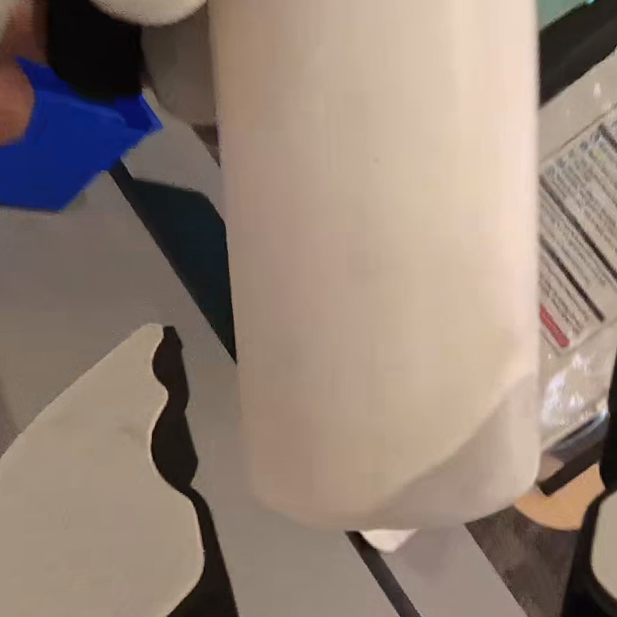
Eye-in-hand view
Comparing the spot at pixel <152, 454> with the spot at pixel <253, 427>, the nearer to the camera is the spot at pixel <152, 454>.
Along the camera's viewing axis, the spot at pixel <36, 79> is 476 mm out.
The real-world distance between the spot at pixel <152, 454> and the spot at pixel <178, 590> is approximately 25 mm.
